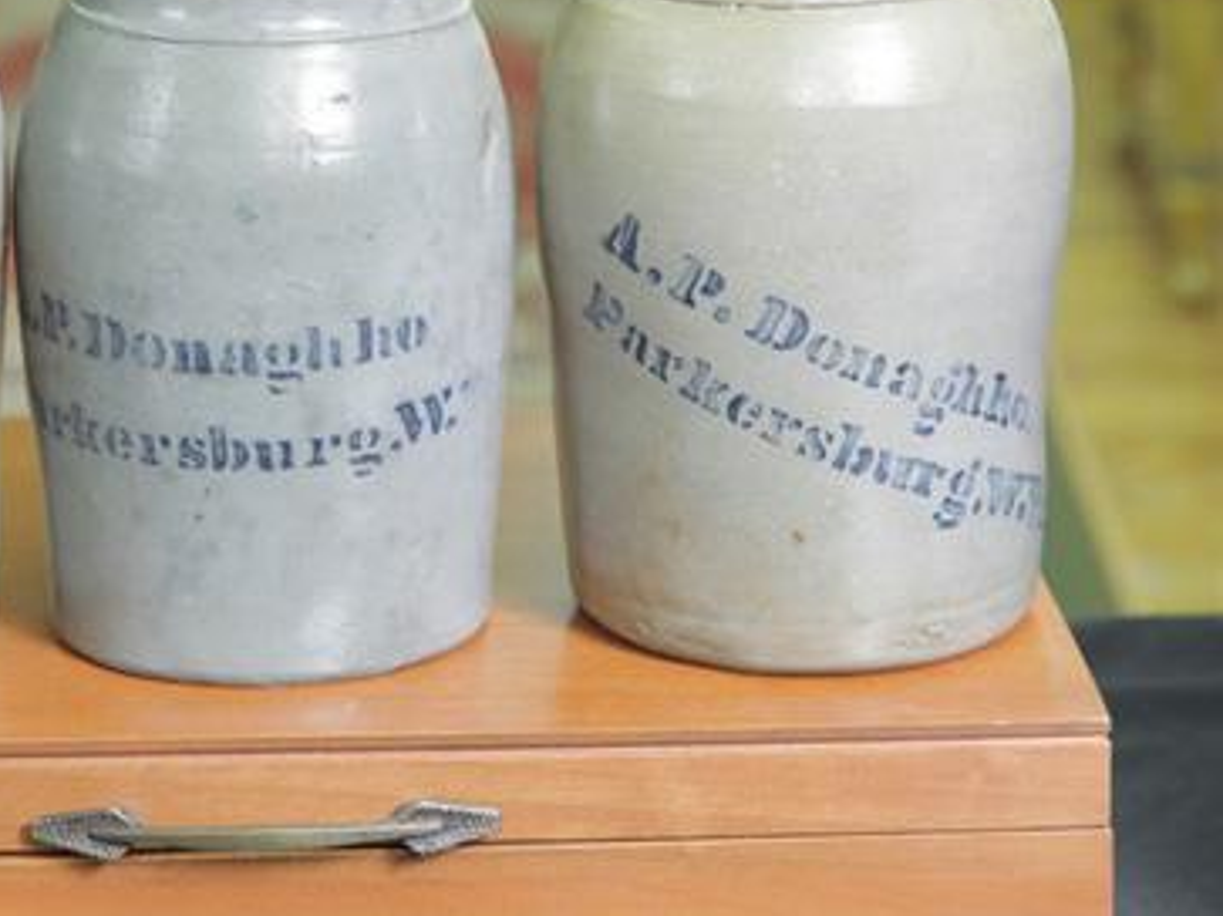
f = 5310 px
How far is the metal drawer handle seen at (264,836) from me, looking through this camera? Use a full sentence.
The depth at the metal drawer handle seen at (264,836) is 1.46 meters.
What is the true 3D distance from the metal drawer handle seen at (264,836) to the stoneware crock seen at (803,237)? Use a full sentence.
The straight-line distance between the metal drawer handle seen at (264,836) and the stoneware crock seen at (803,237) is 0.22 meters.
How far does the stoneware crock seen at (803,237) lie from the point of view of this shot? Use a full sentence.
The stoneware crock seen at (803,237) sits 1.46 meters from the camera.
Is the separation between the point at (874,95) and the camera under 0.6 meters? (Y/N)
N
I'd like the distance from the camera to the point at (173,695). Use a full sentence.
In camera coordinates, the point at (173,695) has a depth of 1.50 meters.
